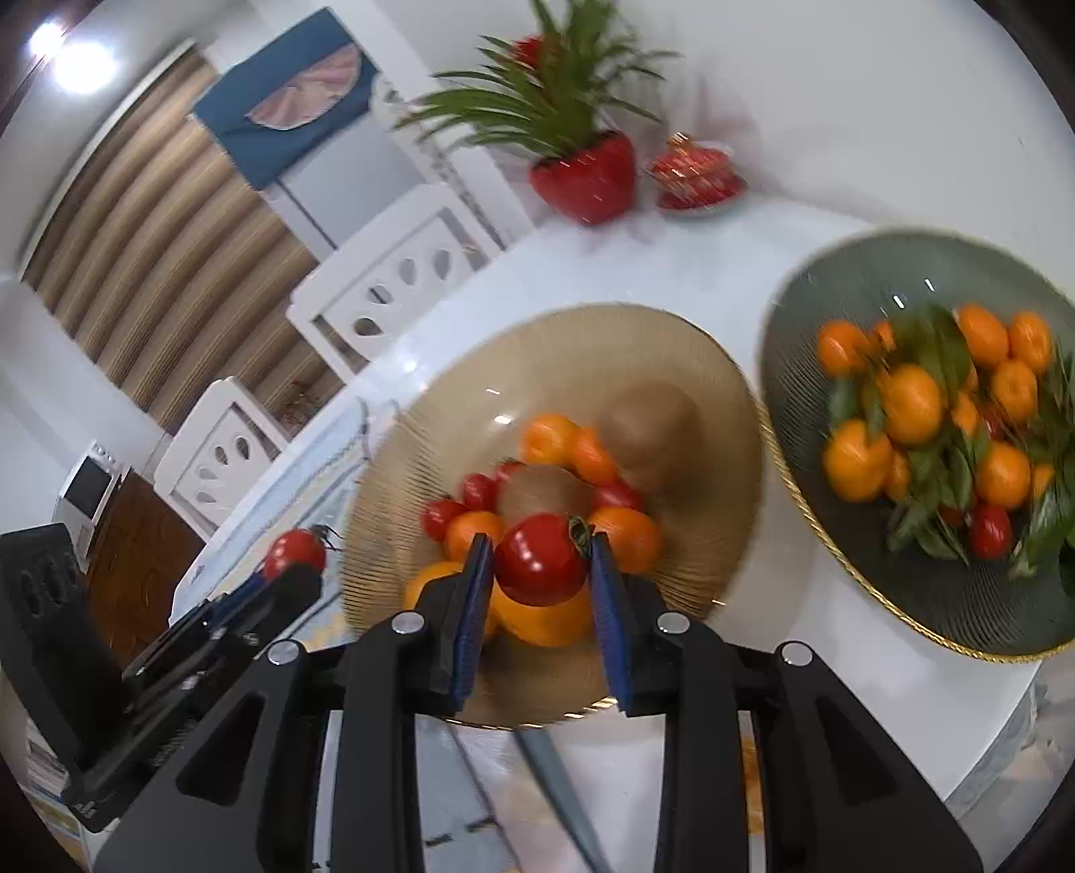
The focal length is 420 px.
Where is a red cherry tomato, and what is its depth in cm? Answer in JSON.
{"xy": [539, 562], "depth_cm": 11.5}
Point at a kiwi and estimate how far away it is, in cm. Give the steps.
Pixel: (535, 486)
Endpoints: (498, 498), (591, 486)
Apparent span = √((591 − 498)² + (498 − 486)²) = 94 px
Physical span ≈ 5.7 cm
Distance = focal length × physical span / apparent span = 420 × 5.7 / 94 = 25.5 cm
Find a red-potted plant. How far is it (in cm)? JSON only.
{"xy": [539, 95], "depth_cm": 37.2}
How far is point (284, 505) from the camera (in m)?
0.478
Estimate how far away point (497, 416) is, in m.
0.325
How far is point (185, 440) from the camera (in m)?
0.643
